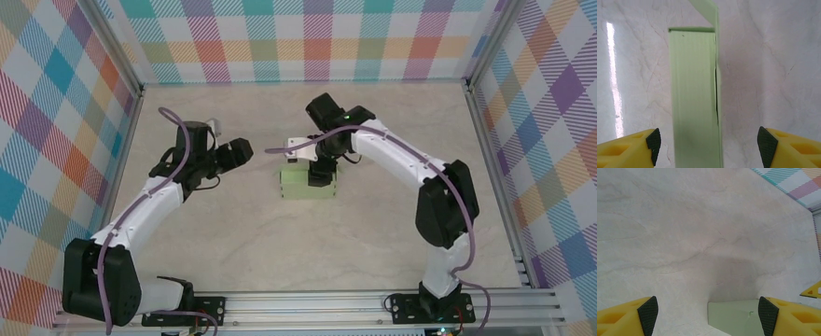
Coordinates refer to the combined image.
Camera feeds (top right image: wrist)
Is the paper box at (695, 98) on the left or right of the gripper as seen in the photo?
left

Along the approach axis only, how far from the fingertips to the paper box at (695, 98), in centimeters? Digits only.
3.0

